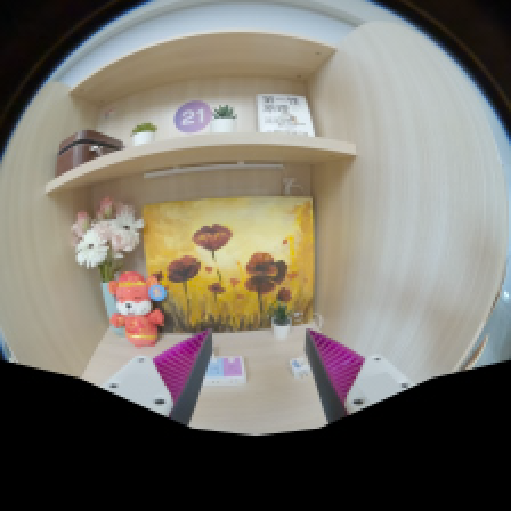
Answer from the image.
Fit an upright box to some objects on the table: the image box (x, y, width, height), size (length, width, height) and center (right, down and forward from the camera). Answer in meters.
1. small white box: [290, 356, 20, 23]; [0.043, 0.042, 0.026]; [0.106, 0.280, 0.429] m

